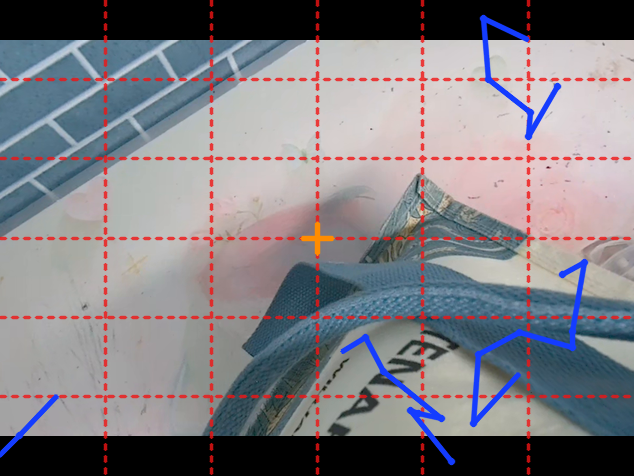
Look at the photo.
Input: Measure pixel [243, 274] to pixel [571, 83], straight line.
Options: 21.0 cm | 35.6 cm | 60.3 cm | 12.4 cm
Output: 35.6 cm
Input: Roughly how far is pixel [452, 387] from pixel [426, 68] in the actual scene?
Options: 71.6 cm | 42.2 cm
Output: 42.2 cm
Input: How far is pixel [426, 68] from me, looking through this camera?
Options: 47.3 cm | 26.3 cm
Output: 47.3 cm
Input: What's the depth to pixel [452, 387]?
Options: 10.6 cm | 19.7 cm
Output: 10.6 cm
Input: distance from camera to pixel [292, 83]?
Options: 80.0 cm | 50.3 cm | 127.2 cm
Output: 50.3 cm
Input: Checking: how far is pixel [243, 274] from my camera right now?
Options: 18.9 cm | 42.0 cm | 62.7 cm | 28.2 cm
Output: 42.0 cm
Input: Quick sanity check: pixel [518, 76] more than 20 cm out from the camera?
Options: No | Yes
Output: Yes
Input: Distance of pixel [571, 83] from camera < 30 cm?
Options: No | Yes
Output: No
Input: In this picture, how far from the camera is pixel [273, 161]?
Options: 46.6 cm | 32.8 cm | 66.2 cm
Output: 46.6 cm
